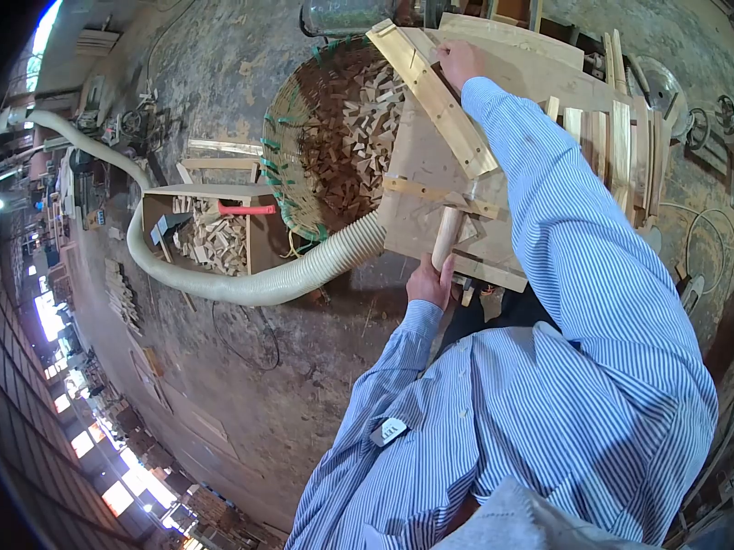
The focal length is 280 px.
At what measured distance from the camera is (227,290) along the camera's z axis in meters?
1.16

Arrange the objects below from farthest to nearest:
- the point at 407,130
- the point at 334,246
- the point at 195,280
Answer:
the point at 195,280
the point at 334,246
the point at 407,130

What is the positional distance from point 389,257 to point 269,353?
1.31 metres

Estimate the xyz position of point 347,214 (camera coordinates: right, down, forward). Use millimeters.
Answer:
(-86, -258, 1196)

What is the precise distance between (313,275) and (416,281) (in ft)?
1.41

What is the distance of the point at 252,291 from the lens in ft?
3.48

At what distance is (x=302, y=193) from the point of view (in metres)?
1.13

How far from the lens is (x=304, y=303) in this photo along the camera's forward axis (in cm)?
179.1

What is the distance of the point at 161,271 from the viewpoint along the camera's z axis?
1.47 metres

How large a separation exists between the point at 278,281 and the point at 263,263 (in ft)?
1.27

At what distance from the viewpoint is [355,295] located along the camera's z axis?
1.68 metres

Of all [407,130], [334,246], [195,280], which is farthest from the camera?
[195,280]

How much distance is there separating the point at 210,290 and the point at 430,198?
1.17 m

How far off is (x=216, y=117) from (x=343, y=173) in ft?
4.74

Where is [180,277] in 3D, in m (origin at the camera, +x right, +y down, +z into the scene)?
(-1.058, 0.010, 1.350)

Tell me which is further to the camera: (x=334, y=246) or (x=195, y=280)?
(x=195, y=280)

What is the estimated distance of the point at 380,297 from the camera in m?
1.62

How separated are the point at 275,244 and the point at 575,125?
132.3cm

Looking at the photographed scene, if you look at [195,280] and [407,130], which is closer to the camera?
[407,130]

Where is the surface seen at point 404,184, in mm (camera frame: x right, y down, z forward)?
(76, -187, 562)

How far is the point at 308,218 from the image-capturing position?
3.317 ft

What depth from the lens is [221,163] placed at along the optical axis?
70.25 inches
